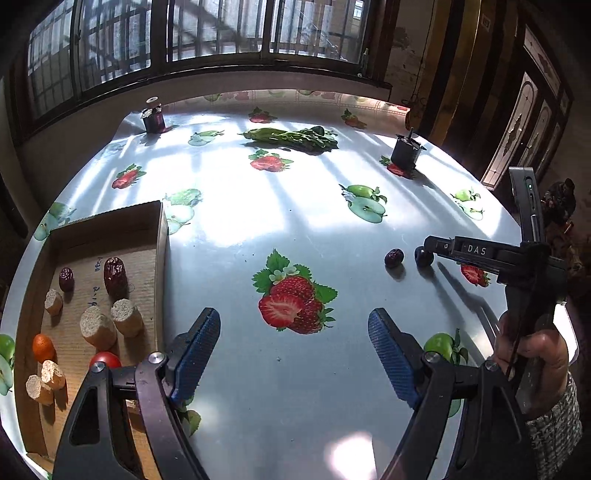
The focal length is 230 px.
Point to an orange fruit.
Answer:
(43, 347)

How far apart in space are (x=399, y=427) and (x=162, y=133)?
69.0 cm

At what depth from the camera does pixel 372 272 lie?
23.3 cm

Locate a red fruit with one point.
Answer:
[105, 359]

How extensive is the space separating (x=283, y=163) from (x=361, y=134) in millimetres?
293

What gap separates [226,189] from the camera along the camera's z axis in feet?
0.99

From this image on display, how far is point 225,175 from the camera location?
325 millimetres

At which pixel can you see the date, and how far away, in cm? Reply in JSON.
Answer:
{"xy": [394, 257], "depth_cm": 23.6}

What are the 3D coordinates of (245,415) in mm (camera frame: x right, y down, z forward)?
(-37, 124, 133)

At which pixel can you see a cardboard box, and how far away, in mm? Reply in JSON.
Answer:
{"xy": [160, 236], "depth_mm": 193}

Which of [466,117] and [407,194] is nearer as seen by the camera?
[407,194]

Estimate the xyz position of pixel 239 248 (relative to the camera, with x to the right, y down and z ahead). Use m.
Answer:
(-0.058, 0.000, 0.236)

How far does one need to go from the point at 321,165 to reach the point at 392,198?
13.3 cm

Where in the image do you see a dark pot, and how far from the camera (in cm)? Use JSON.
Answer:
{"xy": [404, 153], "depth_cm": 39.6}

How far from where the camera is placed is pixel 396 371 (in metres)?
0.08

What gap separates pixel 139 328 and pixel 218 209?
0.562 ft

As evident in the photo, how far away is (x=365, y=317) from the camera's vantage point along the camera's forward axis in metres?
0.20

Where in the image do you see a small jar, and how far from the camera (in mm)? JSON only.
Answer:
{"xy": [153, 118], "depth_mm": 426}

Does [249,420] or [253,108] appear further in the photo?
[253,108]

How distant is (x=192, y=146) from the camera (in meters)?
0.39

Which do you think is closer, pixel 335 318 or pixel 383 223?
pixel 335 318

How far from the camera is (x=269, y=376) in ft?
0.51

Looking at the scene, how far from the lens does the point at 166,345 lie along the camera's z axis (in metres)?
0.16
